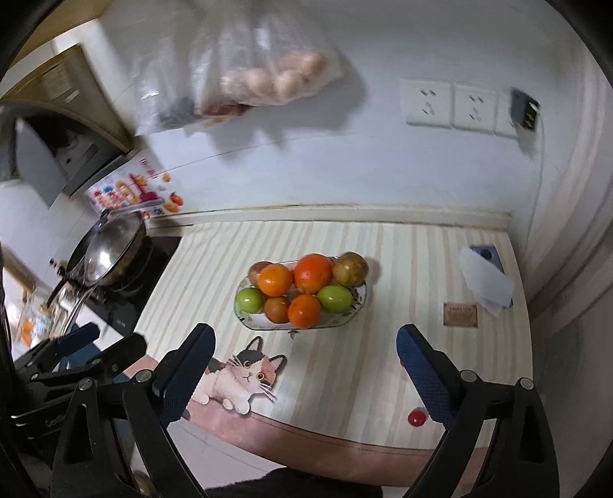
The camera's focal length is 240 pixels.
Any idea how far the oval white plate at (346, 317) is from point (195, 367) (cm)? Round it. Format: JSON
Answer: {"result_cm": 36}
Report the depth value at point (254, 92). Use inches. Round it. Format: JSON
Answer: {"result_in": 11}
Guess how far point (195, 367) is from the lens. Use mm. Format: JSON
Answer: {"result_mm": 87}
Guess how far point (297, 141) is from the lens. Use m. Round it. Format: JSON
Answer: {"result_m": 0.45}
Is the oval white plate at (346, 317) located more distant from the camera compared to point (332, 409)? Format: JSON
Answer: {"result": true}
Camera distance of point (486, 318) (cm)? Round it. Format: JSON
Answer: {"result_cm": 34}
